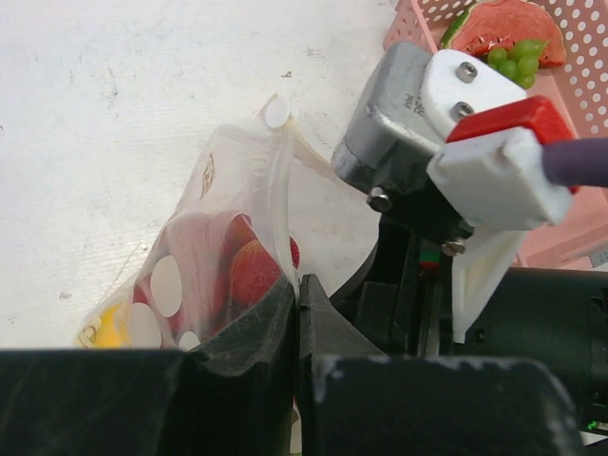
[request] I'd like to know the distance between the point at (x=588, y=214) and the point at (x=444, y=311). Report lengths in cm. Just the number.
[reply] 41.5
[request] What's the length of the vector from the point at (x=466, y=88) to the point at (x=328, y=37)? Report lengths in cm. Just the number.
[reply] 36.1
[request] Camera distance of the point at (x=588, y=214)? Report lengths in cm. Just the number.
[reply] 44.1
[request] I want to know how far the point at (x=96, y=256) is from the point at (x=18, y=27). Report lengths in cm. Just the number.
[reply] 21.8
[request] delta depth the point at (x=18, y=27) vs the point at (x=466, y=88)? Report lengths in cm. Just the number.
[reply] 26.6
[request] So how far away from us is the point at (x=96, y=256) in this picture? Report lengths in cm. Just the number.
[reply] 34.7
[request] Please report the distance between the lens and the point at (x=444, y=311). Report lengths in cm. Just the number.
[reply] 12.8
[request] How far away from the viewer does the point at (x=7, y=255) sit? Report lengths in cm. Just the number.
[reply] 33.5
